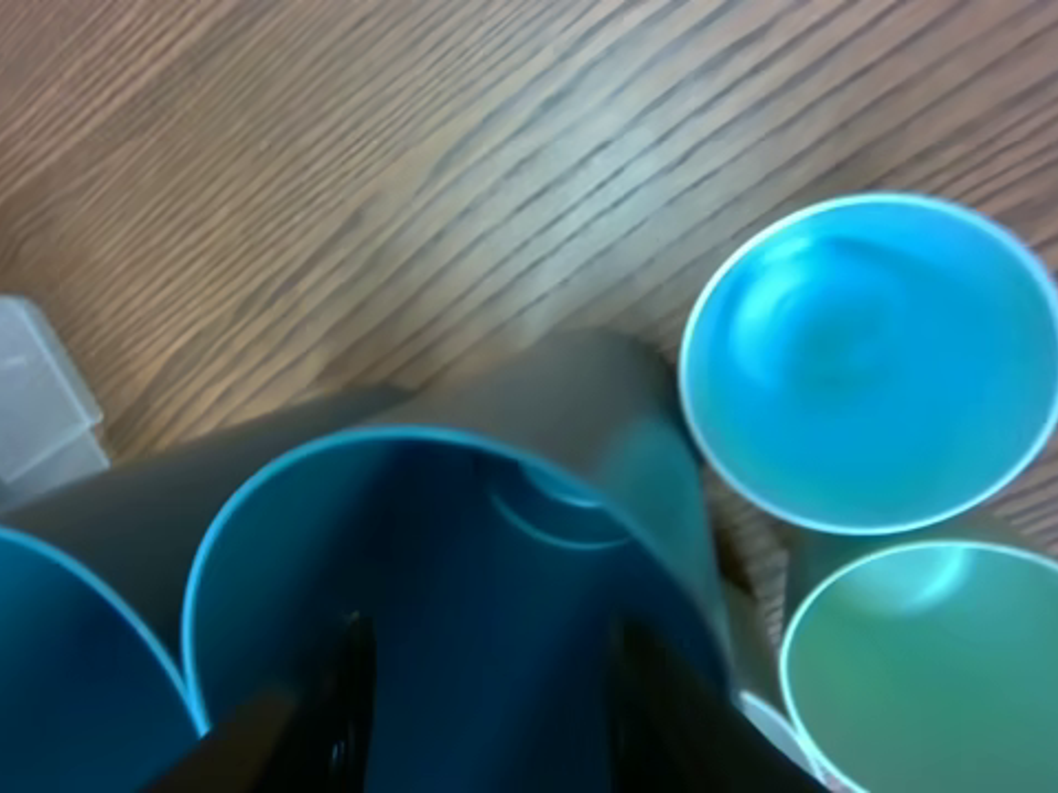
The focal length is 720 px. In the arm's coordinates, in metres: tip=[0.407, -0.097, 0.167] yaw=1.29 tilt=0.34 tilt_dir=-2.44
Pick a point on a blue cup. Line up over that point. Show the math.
Blue cup: at (876, 355)
Where the gripper would land: (615, 379)
Offset right in the image ~ 0.082 m
Offset up in the image ~ 0.014 m
Image right, in the arm's axes = (cos(yaw), sin(yaw)) = (cos(1.29), sin(1.29)) = (0.277, 0.961)
Image up, in the arm's axes = (-sin(yaw), cos(yaw)) = (-0.961, 0.277)
Move = offset right * image right + offset up * image up = 0.082 * (0.277, 0.961) + 0.014 * (-0.961, 0.277) = (0.009, 0.083) m
New position = tip + move = (0.407, -0.097) + (0.009, 0.083) = (0.416, -0.014) m
Distance to move = sqrt(0.009**2 + 0.083**2) = 0.083 m
Lined up already (within 0.02 m)? 0.083 >= 0.02, so no
